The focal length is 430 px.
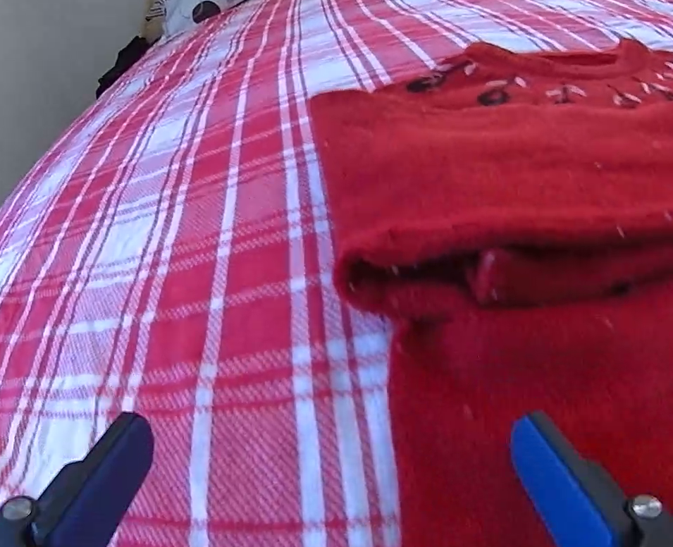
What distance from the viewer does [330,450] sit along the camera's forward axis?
133 mm

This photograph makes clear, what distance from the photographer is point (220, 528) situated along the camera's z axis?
0.121 meters

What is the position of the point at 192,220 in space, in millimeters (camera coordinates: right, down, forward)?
(-91, -34, 262)

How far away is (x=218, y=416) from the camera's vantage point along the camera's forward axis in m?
0.154

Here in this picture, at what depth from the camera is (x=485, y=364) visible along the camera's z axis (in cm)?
13.2

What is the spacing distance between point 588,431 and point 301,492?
0.300 feet

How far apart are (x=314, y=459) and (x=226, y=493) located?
0.034 metres

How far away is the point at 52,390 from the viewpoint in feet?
0.618

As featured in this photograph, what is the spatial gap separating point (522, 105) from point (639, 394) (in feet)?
0.583

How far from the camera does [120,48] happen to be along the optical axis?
1.511 metres

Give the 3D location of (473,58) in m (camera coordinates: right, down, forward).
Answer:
(0.104, -0.164, 0.288)

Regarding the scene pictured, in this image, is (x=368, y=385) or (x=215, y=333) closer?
(x=368, y=385)

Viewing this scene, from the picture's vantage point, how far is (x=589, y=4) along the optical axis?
15.71 inches

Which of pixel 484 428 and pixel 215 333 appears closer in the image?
pixel 484 428

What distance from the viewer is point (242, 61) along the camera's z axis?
1.619 ft

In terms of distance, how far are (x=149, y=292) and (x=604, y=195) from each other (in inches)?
9.03

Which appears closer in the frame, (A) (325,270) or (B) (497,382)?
(B) (497,382)
